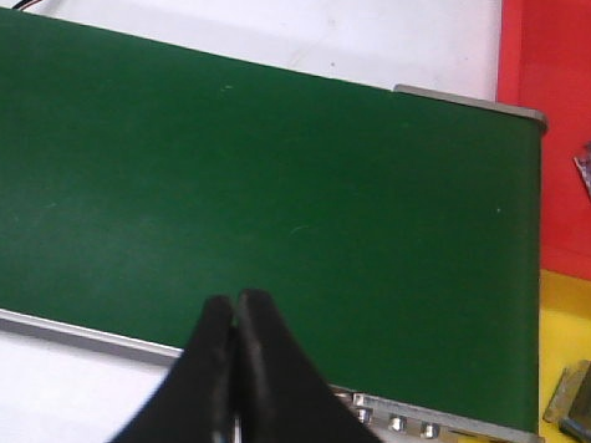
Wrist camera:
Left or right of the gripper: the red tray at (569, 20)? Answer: right
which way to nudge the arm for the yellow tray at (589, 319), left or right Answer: right
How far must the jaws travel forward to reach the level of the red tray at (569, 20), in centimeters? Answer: 33.6
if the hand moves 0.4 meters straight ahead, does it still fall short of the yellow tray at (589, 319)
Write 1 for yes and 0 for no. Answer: 0
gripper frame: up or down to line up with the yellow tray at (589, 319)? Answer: down
